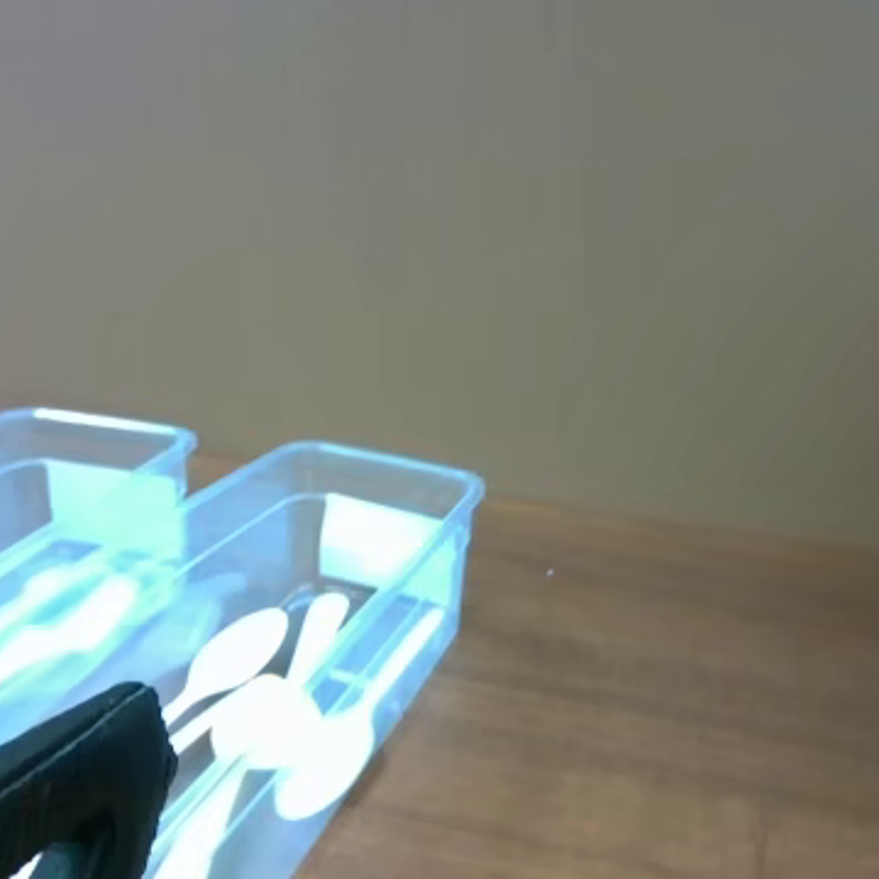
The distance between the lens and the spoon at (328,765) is 0.34 m.
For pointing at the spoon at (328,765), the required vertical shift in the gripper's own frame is down.
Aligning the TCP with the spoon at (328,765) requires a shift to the left.
